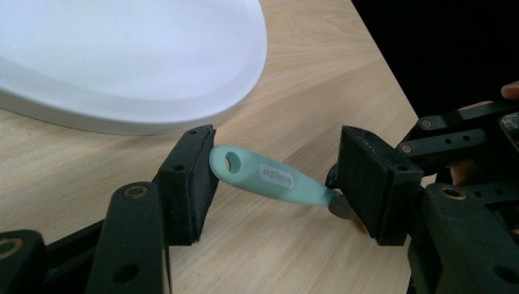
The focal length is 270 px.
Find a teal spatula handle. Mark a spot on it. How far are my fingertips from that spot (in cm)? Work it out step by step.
Where the fingertips would meet: at (283, 151), depth ≈ 11.2 cm
Teal spatula handle: at (249, 170), depth ≈ 9.3 cm
Ahead = object depth - fingertip depth = 9.3 - 11.2 = -1.9 cm
Right of the fingertips ≈ -1.3 cm
Down from the fingertips ≈ 0.6 cm
Total distance = √(ahead² + right² + down²) = √((-1.9)² + (-1.3)² + 0.6²) = 2.4 cm
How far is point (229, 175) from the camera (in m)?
0.093
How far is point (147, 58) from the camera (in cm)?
12.8
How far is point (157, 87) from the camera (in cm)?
12.5
